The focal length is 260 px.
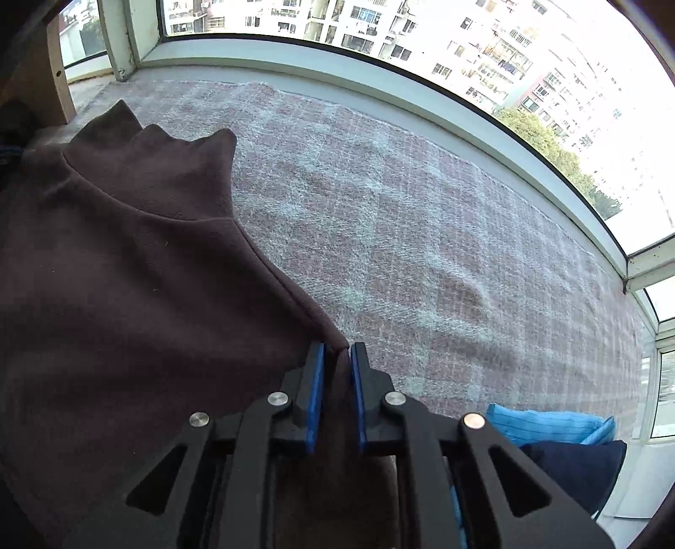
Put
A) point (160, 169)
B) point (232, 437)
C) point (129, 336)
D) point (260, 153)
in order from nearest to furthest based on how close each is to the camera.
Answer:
point (232, 437)
point (129, 336)
point (160, 169)
point (260, 153)

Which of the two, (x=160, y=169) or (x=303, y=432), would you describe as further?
(x=160, y=169)

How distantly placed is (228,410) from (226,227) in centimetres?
10.0

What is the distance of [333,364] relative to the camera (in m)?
0.114

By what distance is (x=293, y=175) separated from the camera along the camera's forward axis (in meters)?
0.222

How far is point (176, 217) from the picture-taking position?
0.450 feet

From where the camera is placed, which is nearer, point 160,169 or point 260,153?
point 160,169

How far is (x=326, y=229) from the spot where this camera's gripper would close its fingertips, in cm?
11.8

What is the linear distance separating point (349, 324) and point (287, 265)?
0.066m

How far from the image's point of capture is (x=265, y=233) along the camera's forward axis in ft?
0.657

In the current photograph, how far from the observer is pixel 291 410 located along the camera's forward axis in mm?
71

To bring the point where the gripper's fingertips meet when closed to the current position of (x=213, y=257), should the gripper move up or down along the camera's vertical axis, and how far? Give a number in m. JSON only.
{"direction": "up", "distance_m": 0.050}

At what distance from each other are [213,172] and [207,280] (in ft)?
0.278

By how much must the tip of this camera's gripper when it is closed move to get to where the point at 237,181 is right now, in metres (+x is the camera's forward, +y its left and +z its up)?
(0.079, 0.091, 0.127)

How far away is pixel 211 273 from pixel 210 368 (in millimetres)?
51

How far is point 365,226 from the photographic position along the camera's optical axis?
22.3 cm

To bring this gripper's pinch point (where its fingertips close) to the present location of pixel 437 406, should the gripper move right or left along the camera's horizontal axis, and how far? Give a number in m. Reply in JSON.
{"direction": "right", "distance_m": 0.085}

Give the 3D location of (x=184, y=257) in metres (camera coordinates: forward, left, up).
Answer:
(0.129, 0.087, 0.014)

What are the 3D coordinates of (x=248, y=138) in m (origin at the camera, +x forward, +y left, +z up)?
(0.224, 0.091, 0.147)

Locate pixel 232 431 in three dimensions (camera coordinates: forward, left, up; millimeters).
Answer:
(64, 31, -44)

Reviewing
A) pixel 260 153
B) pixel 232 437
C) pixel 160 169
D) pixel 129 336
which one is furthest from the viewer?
pixel 260 153

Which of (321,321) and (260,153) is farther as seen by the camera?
(260,153)

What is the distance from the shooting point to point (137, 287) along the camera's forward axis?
4.77 inches

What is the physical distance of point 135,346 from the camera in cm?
11.1

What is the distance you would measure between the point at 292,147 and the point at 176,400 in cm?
23.7

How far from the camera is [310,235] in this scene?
0.209 meters

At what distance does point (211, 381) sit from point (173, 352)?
1.03 inches
